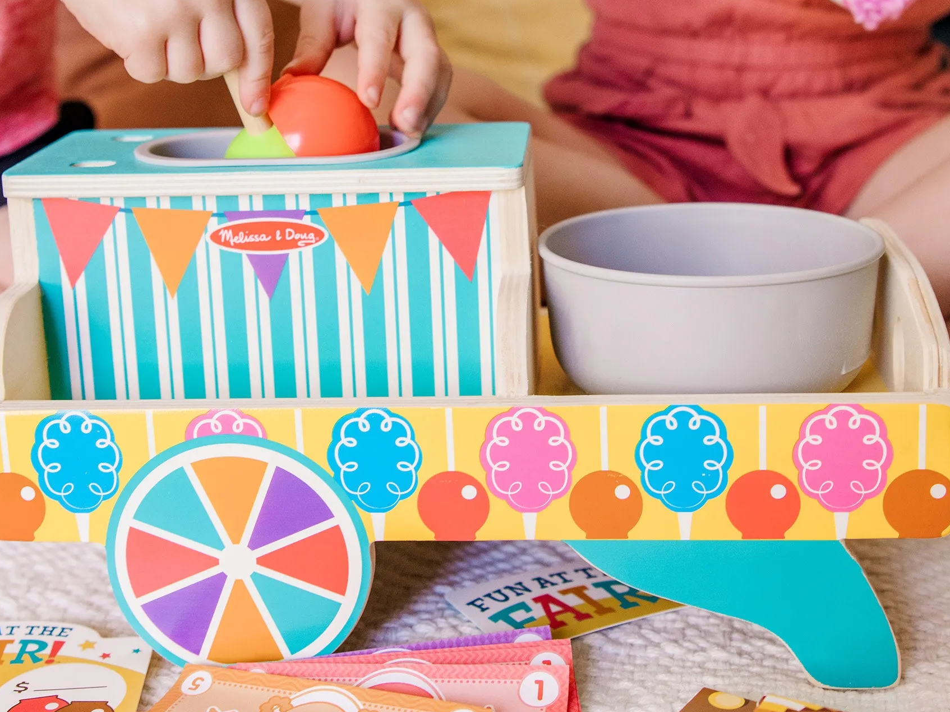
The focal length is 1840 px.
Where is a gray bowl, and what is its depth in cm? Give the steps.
Pixel: (709, 296)
Edge pixels: (548, 296), (874, 300)
Apparent size = √((874 − 548)² + (300 − 296)²) = 326 px
True size ≈ 11.6 cm
Distance from the camera = focal length × true size / apparent size = 1840 × 11.6 / 326 = 65.5 cm
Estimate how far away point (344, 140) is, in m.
0.70
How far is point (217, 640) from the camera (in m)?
0.66
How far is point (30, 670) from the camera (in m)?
0.66
